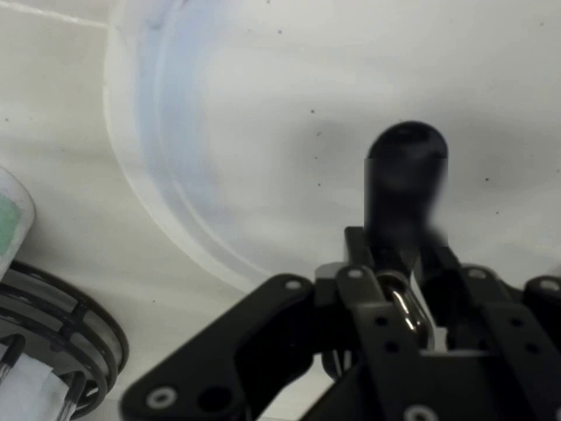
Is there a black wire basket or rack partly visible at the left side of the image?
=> Yes, part of a black wire rack or basket is visible there.
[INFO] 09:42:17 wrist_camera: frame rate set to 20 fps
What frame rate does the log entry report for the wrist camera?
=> The log entry reports a frame rate of 20 fps.
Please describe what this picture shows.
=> A black mechanical gripper holds a dark, rounded object with a shiny metallic part above a pale, speckled surface, with part of a black wire rack at the lower left.
Check whether the distance from the camera to the spot at (10, 54) exceeds 100 millimeters. Yes or no?
=> yes
Quick one: the spot @ (407, 152) nearer the lens than the spot at (32, 131)? Yes or no?
=> yes
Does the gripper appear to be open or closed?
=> Closed around an object.
Between the spot at (513, 87) and the spot at (338, 153), how much farther out is the latter? (in mm) Roughly is fine. Number only.
=> 27
What's the camera depth reading for the spot at (491, 172)? (in mm) Roughly is fine. Number only.
=> 189
